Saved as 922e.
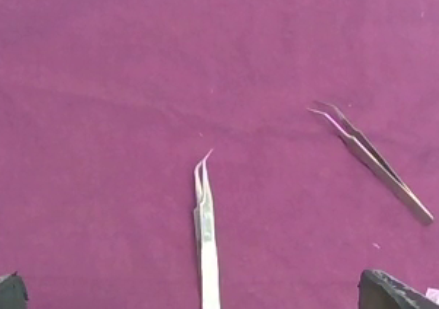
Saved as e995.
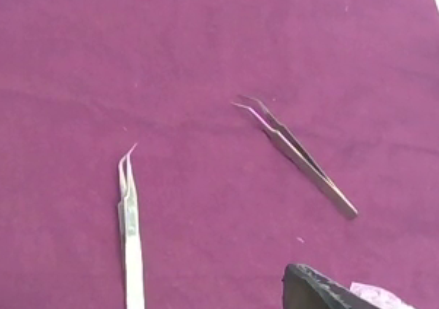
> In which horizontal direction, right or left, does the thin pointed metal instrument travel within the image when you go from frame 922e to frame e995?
left
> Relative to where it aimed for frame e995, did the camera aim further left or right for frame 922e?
left
